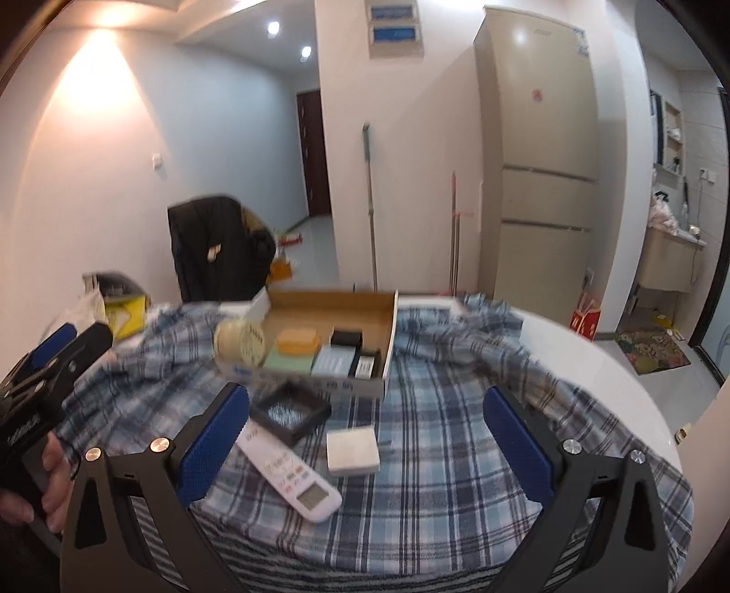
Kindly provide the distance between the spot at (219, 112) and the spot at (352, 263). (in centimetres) 209.3
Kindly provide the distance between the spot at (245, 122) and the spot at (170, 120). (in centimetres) 116.3
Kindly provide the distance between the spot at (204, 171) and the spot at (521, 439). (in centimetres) 271.6
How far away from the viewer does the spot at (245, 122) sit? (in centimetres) 243.8
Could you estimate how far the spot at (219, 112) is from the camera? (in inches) 78.5
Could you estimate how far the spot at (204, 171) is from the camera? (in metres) 1.997
